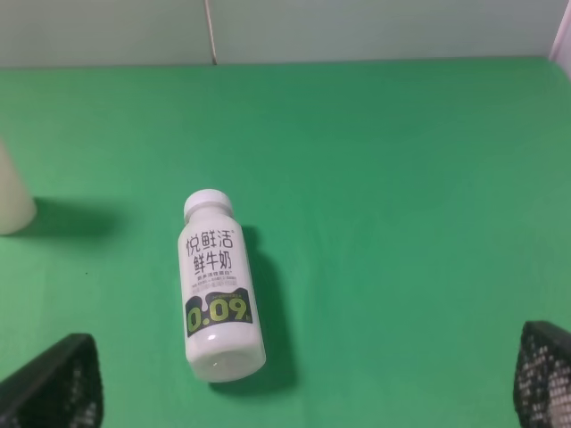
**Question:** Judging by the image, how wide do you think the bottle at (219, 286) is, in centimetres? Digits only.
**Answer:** 5.0

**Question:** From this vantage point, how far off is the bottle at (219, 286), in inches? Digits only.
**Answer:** 14.6

